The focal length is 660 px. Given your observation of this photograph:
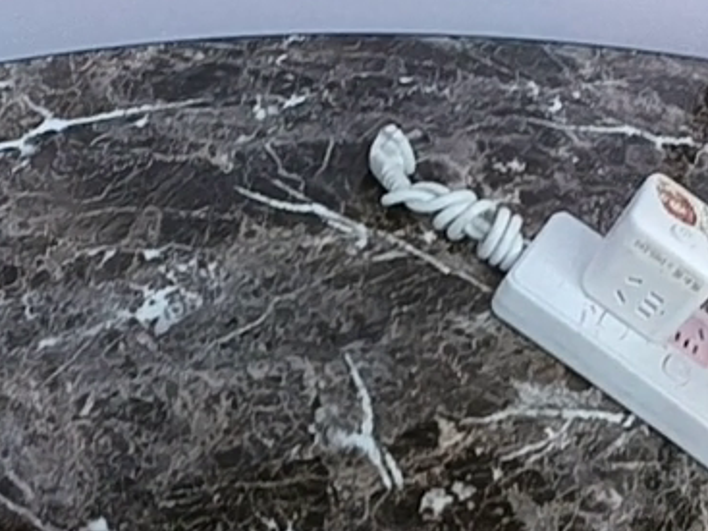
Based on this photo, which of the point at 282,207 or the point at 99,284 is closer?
the point at 99,284

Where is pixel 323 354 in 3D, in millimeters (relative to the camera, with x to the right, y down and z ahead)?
(-15, 42, 315)

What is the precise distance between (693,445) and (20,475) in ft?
1.07

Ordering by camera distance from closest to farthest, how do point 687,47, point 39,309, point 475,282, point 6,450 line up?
point 6,450 < point 39,309 < point 475,282 < point 687,47

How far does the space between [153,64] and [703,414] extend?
41.4cm

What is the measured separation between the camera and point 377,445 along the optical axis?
288 mm

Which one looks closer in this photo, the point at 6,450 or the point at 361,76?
the point at 6,450

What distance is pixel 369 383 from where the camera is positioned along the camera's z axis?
0.31 meters

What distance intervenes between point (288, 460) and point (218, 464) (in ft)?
0.10

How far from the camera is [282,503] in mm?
261

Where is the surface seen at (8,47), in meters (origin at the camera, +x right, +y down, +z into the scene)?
(-0.263, -0.172, 0.444)

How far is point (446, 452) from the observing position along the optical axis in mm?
292

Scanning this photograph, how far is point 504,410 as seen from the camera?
12.33 inches

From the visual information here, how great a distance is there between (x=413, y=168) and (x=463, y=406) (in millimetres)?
150

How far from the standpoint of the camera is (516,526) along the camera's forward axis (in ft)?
0.90

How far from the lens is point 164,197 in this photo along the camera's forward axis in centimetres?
36.1

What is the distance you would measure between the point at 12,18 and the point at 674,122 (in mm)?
566

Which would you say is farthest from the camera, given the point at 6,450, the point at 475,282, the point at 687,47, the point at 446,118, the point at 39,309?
the point at 687,47

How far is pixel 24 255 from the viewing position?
1.038 feet

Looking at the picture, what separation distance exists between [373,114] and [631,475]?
11.27 inches

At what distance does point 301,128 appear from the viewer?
42.5 cm

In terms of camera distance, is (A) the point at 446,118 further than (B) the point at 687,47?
No

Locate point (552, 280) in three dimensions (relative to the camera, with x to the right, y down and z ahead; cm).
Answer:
(10.3, 0.7, 33.4)
